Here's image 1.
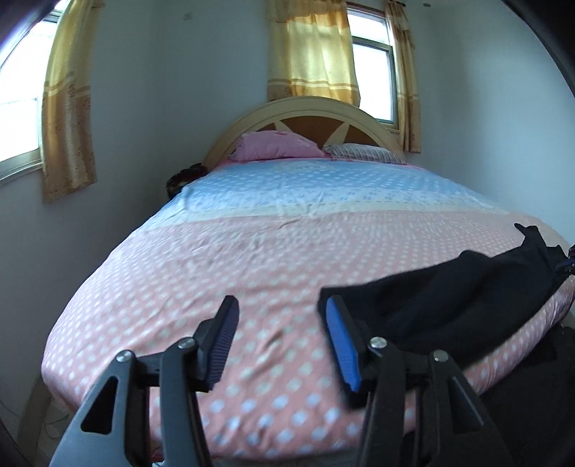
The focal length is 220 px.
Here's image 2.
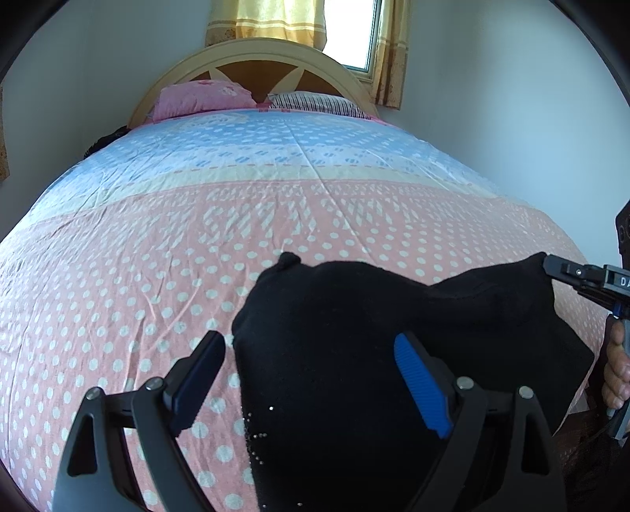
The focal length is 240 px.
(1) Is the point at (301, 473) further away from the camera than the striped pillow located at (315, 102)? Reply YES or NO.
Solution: NO
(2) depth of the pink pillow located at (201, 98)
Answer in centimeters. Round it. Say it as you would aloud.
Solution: ninety-five centimetres
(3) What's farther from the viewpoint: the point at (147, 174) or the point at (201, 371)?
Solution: the point at (147, 174)
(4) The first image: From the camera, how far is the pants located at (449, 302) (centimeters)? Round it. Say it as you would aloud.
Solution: seventeen centimetres
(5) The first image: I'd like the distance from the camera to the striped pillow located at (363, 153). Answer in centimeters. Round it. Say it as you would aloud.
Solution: one hundred fifty-two centimetres
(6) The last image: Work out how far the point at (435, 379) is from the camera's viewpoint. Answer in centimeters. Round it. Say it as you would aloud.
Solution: seven centimetres
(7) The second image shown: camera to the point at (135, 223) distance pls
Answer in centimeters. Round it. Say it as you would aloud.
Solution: twenty-four centimetres
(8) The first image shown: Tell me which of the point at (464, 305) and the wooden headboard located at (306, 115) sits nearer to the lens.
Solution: the point at (464, 305)
